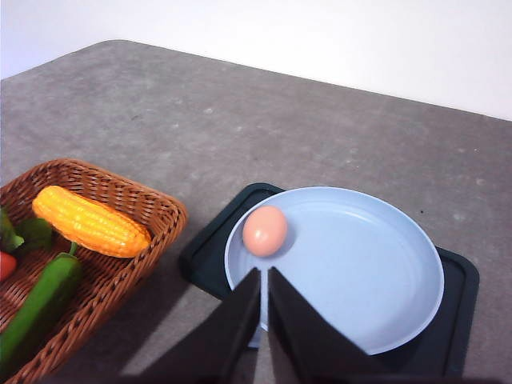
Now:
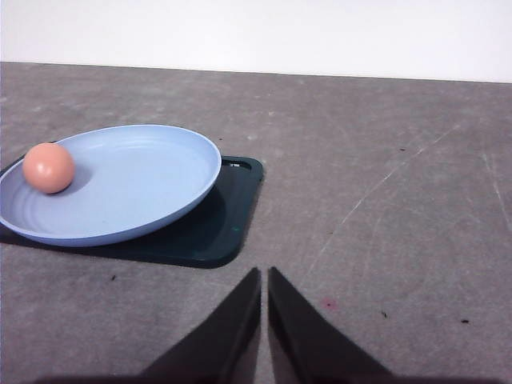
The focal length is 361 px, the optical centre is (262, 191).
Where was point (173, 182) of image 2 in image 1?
[379, 274]
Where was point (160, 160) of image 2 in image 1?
[364, 236]
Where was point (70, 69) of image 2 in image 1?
[263, 76]
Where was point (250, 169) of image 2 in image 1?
[463, 274]
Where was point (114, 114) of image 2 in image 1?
[308, 151]
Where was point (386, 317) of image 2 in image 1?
out of view
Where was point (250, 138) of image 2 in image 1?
[456, 217]
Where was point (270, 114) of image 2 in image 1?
[479, 182]
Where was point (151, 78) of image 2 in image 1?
[340, 101]
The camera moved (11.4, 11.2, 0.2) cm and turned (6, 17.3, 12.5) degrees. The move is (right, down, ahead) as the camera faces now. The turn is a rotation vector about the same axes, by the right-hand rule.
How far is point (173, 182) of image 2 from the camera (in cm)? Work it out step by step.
Same point in image 1: (379, 274)
Lens distortion: small
With the camera's turn undone = (379, 274) rotated by (-6, -17.3, -12.5) degrees = (287, 294)
Disparity in x = 287 - 173 = 114 px
Pixels from centre = 287 - 262 = 25 px
Depth = (focal length * move right - pixels from centre * move ahead) / disparity = (361 * 11.4 - 25 * 0.2) / 114 = (4115.4 - 5) / 114 = 4110.4 / 114 = 36.1 cm
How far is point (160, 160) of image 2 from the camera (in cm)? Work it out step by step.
Same point in image 1: (364, 236)
Lens distortion: small
With the camera's turn undone = (364, 236) rotated by (-6, -17.3, -12.5) degrees = (265, 261)
Disparity in x = 265 - 160 = 105 px
Pixels from centre = 265 - 262 = 3 px
Depth = (focal length * move right - pixels from centre * move ahead) / disparity = (361 * 11.4 - 3 * 0.2) / 105 = (4115.4 - 0.6) / 105 = 4114.8 / 105 = 39.2 cm
